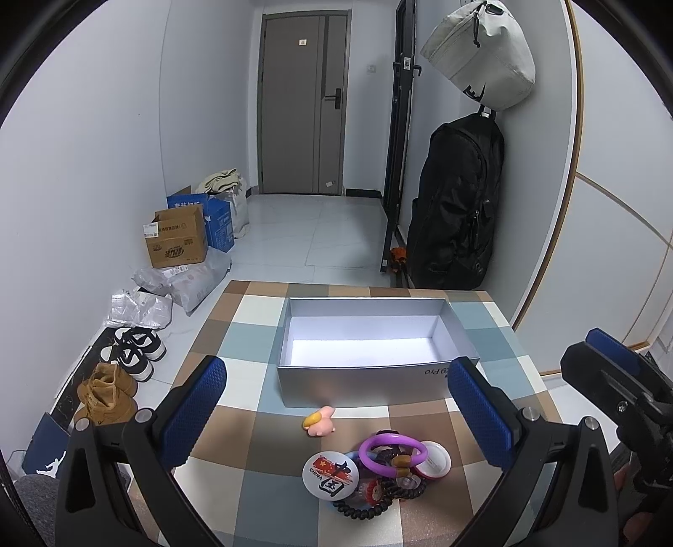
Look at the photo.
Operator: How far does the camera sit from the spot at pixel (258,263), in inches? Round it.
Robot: ~51 in.
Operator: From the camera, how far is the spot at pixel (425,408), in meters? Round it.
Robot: ~0.23 m.
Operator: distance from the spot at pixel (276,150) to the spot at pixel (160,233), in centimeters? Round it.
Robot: ~173 cm.
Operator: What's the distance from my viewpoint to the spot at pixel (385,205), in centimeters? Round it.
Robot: ~217 cm.
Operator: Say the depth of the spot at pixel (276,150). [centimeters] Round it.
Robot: ~222 cm.
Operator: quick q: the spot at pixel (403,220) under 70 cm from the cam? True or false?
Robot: False.
